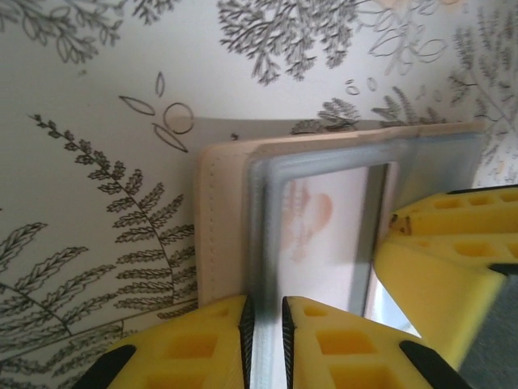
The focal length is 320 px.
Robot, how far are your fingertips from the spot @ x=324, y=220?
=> My estimate: 3.2 cm.
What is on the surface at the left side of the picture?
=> It is a white surface printed with dark fern-like leaves.
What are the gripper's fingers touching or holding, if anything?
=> The two fingers at the bottom appear to be closed on or right at the edge of a pale case-like object with a grey rim.
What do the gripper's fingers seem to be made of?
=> Yellow plastic with black edges
